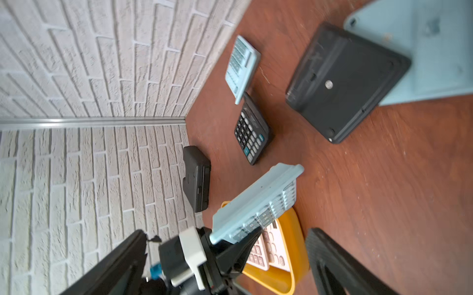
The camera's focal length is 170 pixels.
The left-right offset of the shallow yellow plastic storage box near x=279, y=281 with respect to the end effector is 10.4 cm to the right.
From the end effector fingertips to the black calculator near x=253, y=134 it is 31.9 cm.
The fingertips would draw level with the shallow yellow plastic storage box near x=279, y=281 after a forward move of 12.4 cm.
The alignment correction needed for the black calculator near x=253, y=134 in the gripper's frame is 5.8 cm to the right and 7.0 cm down.
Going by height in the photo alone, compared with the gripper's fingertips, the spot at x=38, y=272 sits lower.
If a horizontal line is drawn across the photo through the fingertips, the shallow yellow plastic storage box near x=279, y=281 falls below it.
